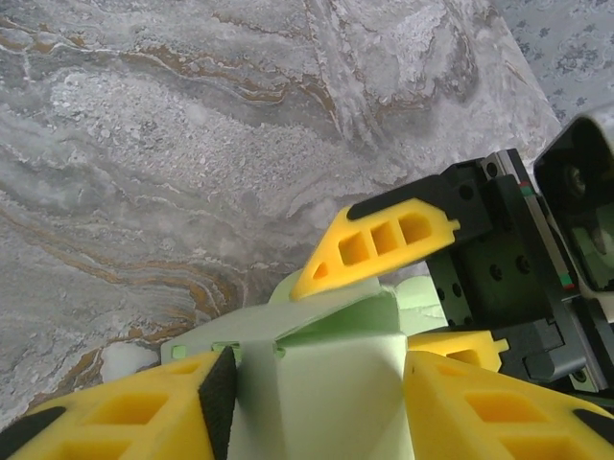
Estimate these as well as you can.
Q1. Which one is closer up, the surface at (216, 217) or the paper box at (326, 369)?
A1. paper box at (326, 369)

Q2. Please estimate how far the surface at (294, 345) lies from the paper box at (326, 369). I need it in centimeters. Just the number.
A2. 0.9

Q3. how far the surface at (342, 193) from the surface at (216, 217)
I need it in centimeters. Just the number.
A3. 9.0

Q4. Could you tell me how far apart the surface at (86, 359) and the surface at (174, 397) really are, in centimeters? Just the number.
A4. 10.3

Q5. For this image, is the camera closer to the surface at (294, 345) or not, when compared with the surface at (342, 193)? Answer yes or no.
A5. yes

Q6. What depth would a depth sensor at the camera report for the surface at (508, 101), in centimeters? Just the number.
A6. 43.6

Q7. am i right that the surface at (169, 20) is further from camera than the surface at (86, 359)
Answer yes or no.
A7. yes

